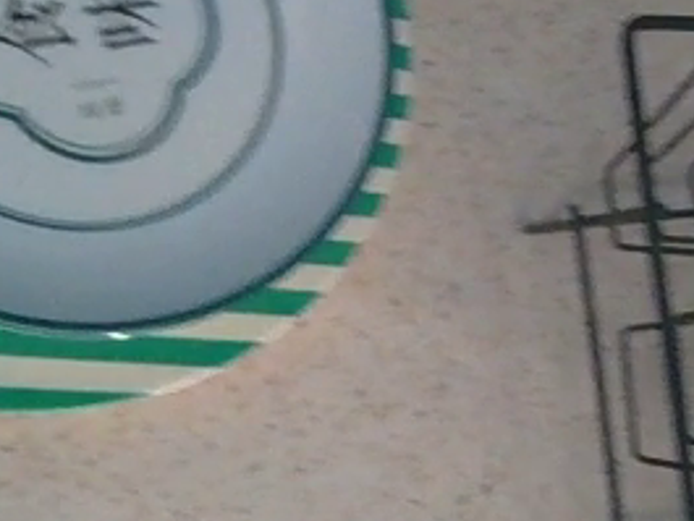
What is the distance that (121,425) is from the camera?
0.357m

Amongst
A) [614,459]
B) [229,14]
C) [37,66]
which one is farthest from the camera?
[614,459]

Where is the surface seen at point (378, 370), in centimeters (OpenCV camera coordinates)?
(1.3, 4.2, 39.4)

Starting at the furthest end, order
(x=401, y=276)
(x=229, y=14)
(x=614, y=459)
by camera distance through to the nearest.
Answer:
(x=614, y=459), (x=401, y=276), (x=229, y=14)

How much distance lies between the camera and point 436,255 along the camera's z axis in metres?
0.408

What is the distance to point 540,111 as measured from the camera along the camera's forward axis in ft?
1.425

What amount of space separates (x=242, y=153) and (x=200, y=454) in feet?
0.345

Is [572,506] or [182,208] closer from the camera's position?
[182,208]

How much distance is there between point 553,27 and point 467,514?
0.211 metres

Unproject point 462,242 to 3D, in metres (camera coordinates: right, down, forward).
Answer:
(0.047, -0.007, 0.413)

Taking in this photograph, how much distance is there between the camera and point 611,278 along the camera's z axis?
1.438 ft

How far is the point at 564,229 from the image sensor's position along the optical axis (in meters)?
0.431

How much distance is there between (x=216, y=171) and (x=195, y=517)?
11.9cm

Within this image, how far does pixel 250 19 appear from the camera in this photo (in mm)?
365

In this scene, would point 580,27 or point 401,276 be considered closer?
point 401,276

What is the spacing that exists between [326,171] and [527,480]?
15.6 centimetres

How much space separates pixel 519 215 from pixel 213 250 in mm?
142

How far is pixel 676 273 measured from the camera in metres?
0.453

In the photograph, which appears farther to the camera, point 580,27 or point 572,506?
point 580,27

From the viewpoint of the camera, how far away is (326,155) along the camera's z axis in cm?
35.9

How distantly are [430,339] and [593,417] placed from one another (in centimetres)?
8.4

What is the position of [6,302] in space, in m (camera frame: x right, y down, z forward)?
(-0.096, 0.012, 0.311)

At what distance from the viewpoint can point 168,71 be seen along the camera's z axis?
0.352 m
